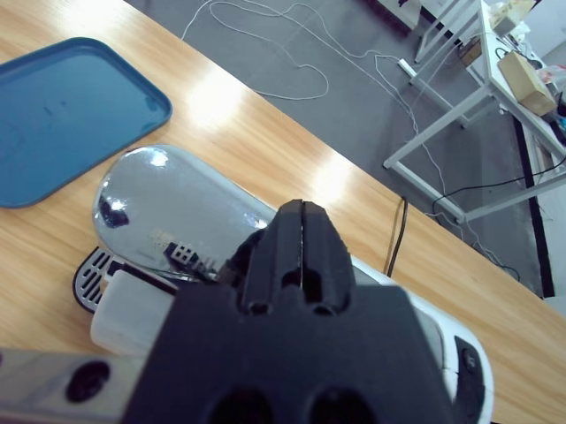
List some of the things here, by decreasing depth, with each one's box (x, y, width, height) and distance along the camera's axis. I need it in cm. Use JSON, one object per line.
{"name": "cardboard box", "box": [459, 37, 23, 30], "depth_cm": 316.6}
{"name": "white table", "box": [383, 0, 183, 223], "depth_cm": 117.7}
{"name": "cardboard box", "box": [498, 52, 59, 65], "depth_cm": 117.1}
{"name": "blue tray", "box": [0, 38, 172, 170], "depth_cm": 31.2}

